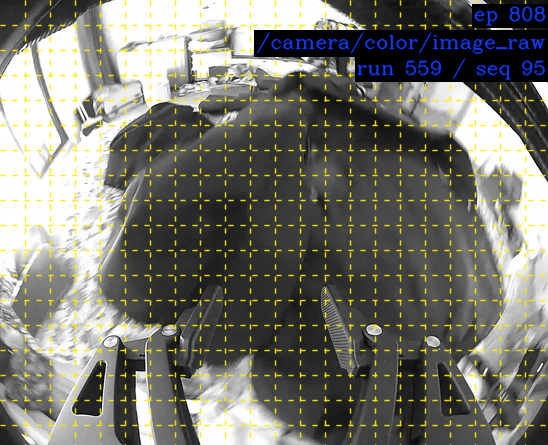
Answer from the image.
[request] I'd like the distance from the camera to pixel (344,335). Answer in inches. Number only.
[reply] 2.9
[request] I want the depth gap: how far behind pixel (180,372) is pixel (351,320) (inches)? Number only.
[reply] 0.9
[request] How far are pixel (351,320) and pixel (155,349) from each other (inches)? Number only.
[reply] 3.0
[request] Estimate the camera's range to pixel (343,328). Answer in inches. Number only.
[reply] 3.0
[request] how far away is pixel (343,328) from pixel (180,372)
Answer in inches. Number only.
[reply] 2.5
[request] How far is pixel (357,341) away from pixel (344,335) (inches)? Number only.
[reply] 0.3
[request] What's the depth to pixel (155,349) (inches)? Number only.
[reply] 2.2
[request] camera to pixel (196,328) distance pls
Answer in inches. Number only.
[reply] 2.8
